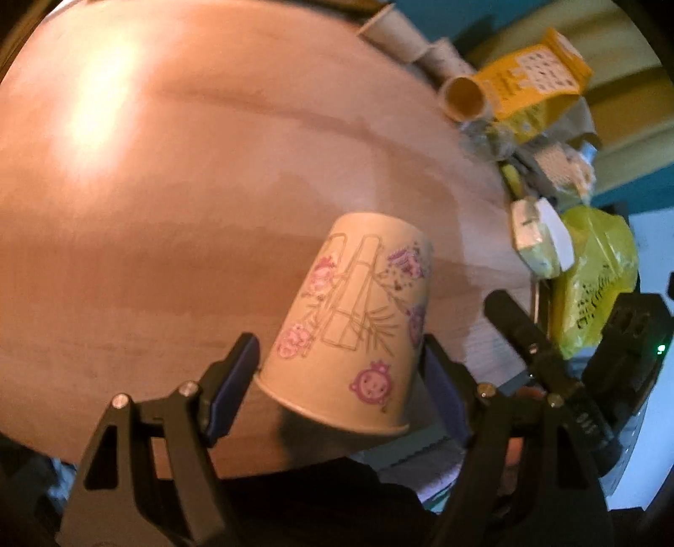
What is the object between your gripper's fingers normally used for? It is normally used for holding a drink.
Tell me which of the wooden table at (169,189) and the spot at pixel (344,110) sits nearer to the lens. wooden table at (169,189)
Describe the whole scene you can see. A pale paper cup with bamboo line drawings and pink cartoon figures is upside down between the gripper's two dark fingers, over a brown wood-grained table. More paper cups, a yellow-orange carton, a tissue pack and a yellow-green plastic bag are gathered along the table's edge at the upper right. A bright patch of light reflects off the tabletop at the upper left.
